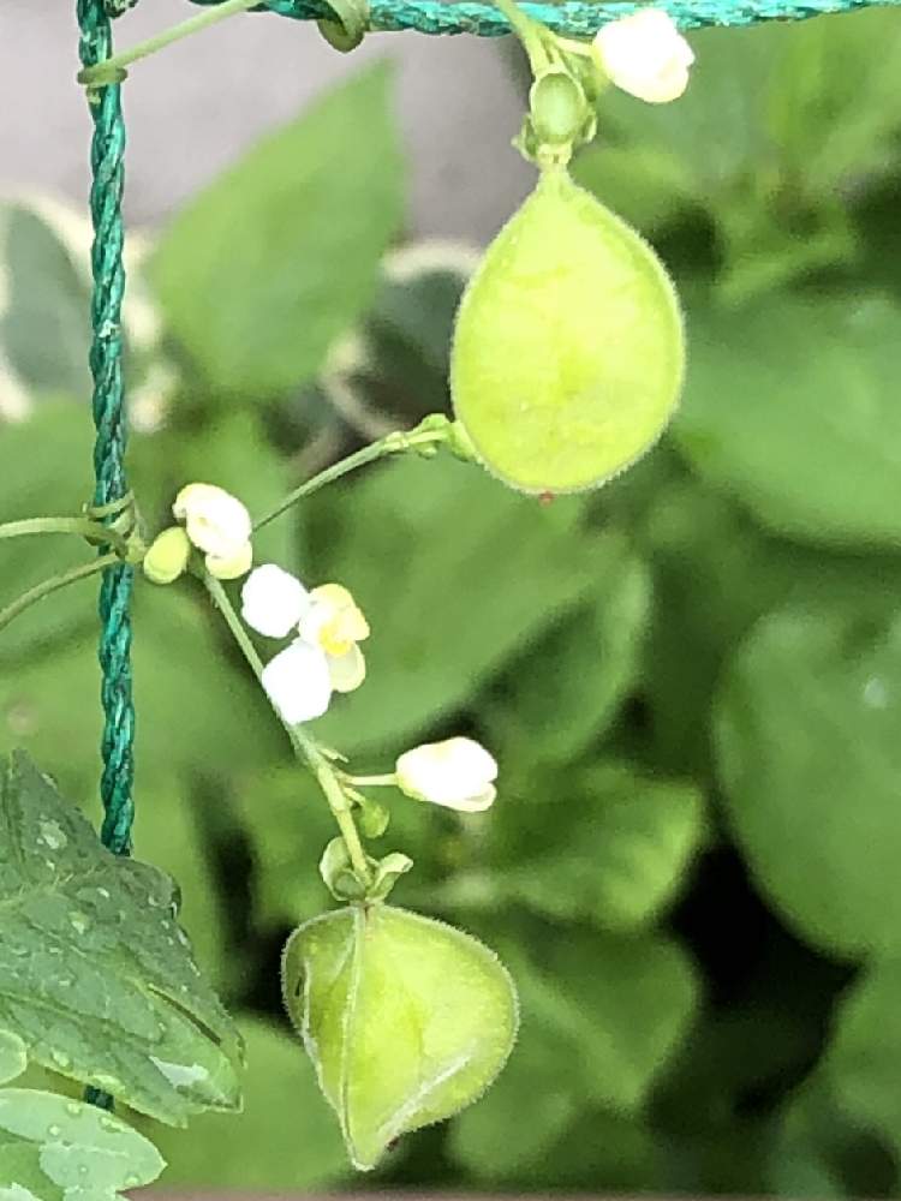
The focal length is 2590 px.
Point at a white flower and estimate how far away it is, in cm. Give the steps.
Position in the image: (315, 638)
Opposite edges: (273, 563), (327, 707)
Apparent size = √((327 − 273)² + (707 − 563)²) = 154 px
Actual size ≈ 1.0 cm
Distance from the camera = focal length × actual size / apparent size = 2590 × 1.0 / 154 = 16.8 cm
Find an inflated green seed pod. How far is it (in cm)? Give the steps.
Position in the image: (566, 344)
Opposite edges: (556, 490), (568, 175)
Apparent size = √((568 − 556)² + (490 − 175)²) = 315 px
Actual size ≈ 1.8 cm
Distance from the camera = focal length × actual size / apparent size = 2590 × 1.8 / 315 = 14.8 cm
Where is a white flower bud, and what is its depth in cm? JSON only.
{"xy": [449, 775], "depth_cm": 17.0}
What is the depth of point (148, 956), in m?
0.167
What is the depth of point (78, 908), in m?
0.167
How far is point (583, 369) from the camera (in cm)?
15.1
